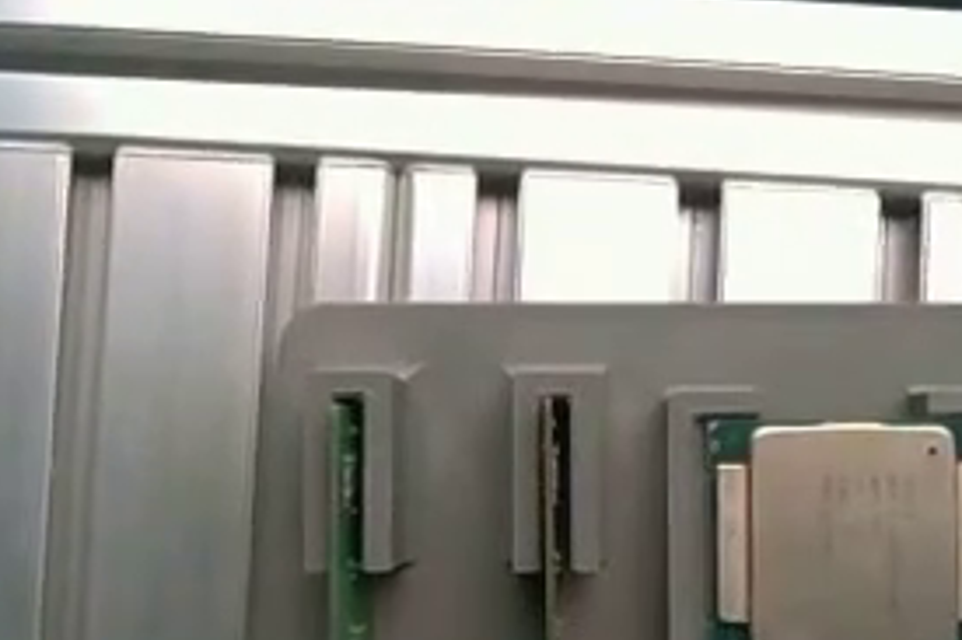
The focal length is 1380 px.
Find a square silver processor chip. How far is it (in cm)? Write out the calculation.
Position in the image: (855, 515)
Edge pixels: (750, 543), (956, 543)
Span in the image = 956 - 750 = 206 px
Actual span ≈ 3.7 cm
Distance = focal length × actual span / span in the image = 1380 × 3.7 / 206 = 24.8 cm
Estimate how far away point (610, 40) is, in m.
0.272
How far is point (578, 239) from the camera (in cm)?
27.1
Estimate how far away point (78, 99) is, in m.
0.270
